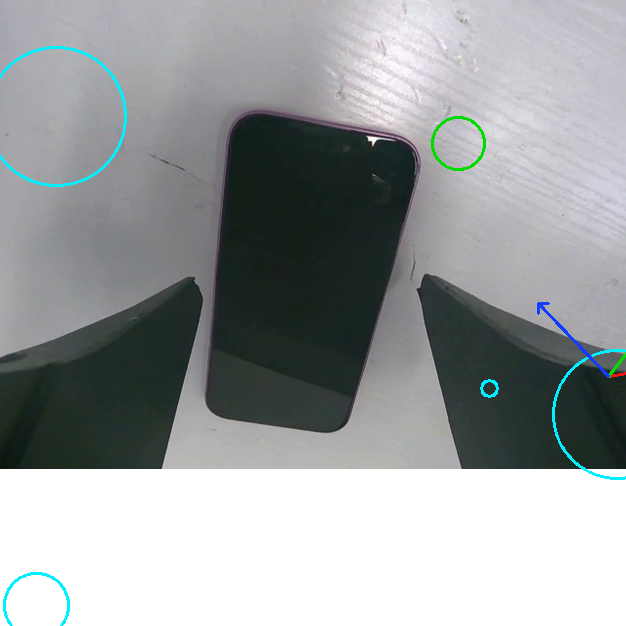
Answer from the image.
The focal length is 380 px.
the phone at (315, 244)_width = 7.3 cm.
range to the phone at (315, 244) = 15.6 cm.
